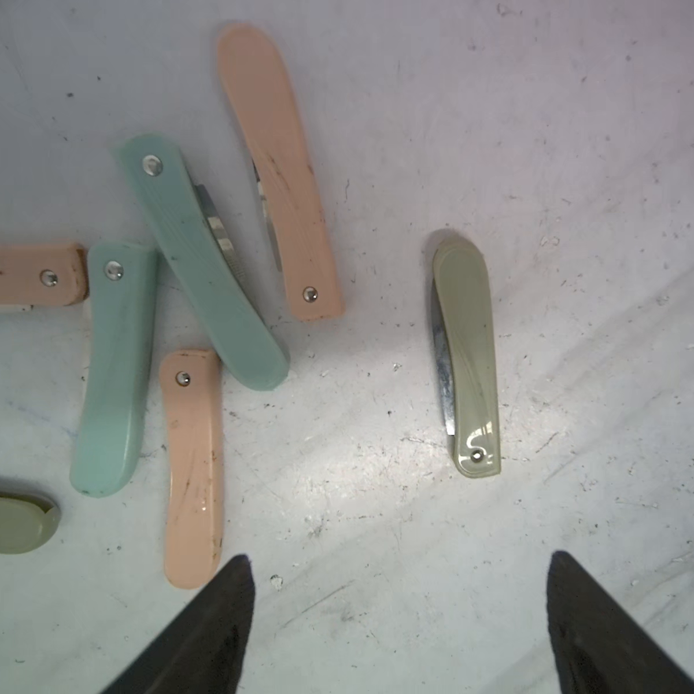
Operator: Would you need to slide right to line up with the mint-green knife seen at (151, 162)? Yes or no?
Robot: no
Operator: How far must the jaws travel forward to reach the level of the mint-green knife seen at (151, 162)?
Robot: 3.5 inches
